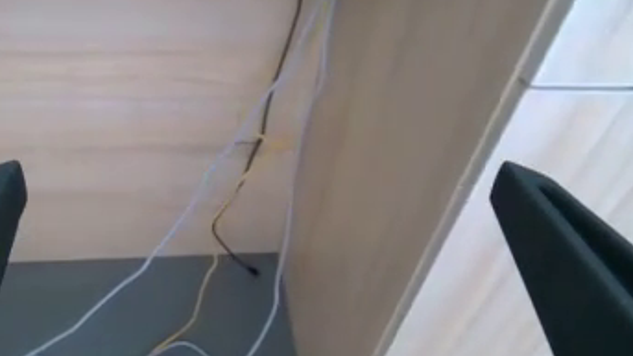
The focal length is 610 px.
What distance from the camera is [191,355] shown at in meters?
1.14

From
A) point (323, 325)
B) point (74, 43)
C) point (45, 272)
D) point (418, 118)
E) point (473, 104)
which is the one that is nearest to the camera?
point (473, 104)

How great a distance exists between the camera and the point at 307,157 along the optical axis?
3.574ft

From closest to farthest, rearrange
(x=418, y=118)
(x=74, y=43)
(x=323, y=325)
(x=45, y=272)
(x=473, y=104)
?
(x=473, y=104)
(x=418, y=118)
(x=74, y=43)
(x=323, y=325)
(x=45, y=272)

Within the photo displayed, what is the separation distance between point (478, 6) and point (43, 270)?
0.99 metres

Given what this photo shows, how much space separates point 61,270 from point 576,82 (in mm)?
1014

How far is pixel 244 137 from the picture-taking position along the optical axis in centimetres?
109.2

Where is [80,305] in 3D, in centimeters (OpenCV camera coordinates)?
(-47.3, 25.6, 114.9)

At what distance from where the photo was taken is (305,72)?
1017mm

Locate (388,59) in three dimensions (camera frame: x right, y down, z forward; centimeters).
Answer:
(8.3, -14.2, 76.5)

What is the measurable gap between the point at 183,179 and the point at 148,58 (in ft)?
0.91

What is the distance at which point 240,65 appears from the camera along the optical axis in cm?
98.7

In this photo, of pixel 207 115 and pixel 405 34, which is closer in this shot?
pixel 405 34

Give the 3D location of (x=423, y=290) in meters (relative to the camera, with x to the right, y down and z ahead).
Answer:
(0.116, 0.127, 0.701)

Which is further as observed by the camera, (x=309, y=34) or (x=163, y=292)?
(x=163, y=292)

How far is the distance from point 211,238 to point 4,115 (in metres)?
0.49

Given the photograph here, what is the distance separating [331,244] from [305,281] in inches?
6.74

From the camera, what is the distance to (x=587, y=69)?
21.41 inches

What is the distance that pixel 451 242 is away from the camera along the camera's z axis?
650mm

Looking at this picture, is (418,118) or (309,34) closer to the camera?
(418,118)

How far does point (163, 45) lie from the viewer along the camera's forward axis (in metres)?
0.93

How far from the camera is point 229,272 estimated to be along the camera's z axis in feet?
4.15

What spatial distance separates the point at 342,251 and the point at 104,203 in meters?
0.50
